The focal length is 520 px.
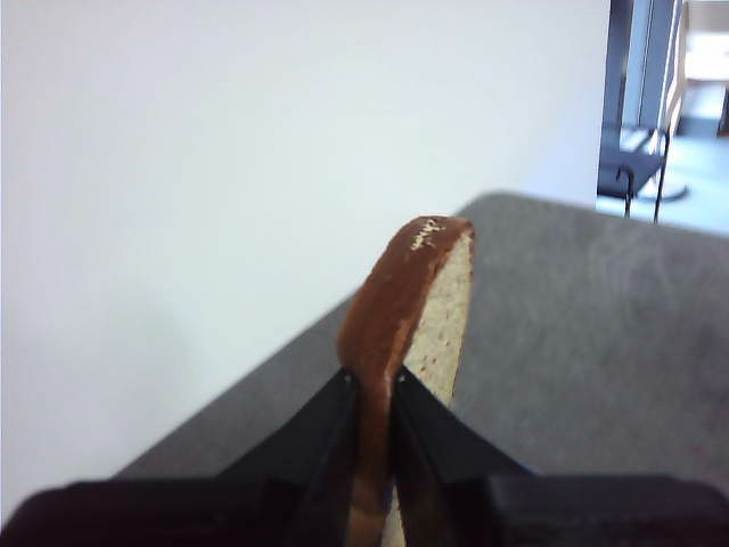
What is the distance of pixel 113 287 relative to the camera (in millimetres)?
584

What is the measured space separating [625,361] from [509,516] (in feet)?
2.329

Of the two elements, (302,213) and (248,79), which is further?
(302,213)

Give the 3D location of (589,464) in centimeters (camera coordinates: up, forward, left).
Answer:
(-20.7, 56.6, -23.5)

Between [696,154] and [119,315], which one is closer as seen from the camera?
[119,315]

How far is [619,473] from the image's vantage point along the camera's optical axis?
552 millimetres

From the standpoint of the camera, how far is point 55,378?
563 mm

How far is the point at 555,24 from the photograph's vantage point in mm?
1197

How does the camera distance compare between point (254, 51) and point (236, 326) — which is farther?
point (236, 326)

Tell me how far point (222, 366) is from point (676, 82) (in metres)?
3.095

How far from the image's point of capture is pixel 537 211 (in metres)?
1.053

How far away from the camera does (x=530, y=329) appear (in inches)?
29.91

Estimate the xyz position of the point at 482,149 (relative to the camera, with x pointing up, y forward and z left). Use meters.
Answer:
(0.266, 1.108, -0.234)

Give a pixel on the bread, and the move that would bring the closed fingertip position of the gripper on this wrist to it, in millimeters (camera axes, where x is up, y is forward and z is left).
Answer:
(424,299), offset (21, -12, -12)

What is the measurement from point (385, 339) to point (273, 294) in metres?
0.677

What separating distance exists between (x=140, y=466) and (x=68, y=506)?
0.696m

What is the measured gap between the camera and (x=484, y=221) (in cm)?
105.0

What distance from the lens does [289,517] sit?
0.070 meters
